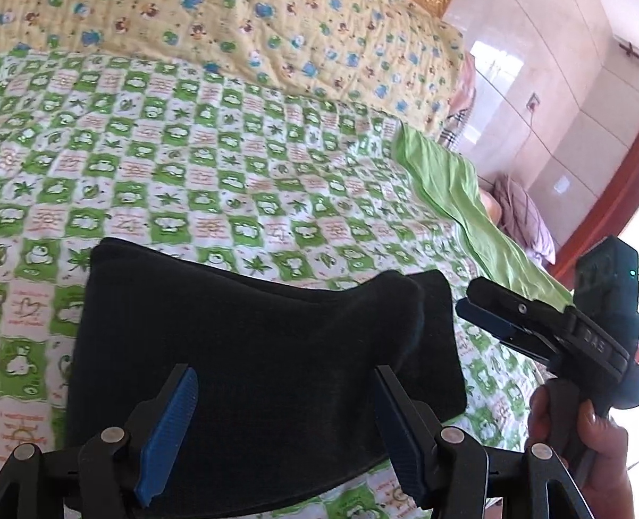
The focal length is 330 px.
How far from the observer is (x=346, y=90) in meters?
0.664

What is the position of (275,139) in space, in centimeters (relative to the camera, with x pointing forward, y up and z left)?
(51.9, 20.0, 6.9)

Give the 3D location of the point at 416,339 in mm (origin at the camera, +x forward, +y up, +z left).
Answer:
(191, -48, -60)

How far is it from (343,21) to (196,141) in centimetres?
43.3

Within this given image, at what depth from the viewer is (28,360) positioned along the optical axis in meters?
0.141

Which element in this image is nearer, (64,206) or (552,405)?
(552,405)

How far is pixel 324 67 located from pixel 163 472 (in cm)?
71.0

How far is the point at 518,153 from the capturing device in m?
1.460

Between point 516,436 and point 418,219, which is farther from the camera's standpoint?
point 418,219

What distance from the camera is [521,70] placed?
3.555 ft

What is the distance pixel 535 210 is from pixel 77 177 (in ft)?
5.925

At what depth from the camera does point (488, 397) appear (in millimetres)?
294

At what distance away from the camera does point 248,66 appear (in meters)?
0.527

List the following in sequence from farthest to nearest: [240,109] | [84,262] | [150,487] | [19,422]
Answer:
[240,109] > [84,262] > [19,422] > [150,487]

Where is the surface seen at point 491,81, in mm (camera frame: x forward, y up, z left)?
(1082, 745, -733)

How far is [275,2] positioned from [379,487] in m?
0.701

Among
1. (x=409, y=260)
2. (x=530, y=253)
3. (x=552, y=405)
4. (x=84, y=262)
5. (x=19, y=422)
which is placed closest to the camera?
(x=19, y=422)

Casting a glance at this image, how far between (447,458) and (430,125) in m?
0.924

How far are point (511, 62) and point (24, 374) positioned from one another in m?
1.651

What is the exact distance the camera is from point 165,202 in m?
0.313

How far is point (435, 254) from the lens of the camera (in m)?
0.494

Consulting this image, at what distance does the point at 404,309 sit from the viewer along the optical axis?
197 mm

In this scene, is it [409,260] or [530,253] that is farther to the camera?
[530,253]
